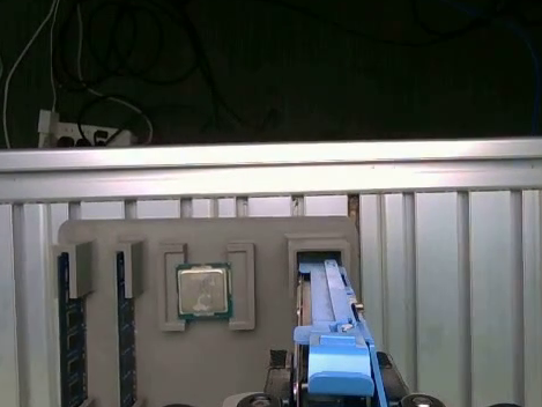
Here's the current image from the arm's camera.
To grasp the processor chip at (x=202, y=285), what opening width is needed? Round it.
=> To fit around the processor chip at (x=202, y=285), the fingers should spread 3 centimetres.
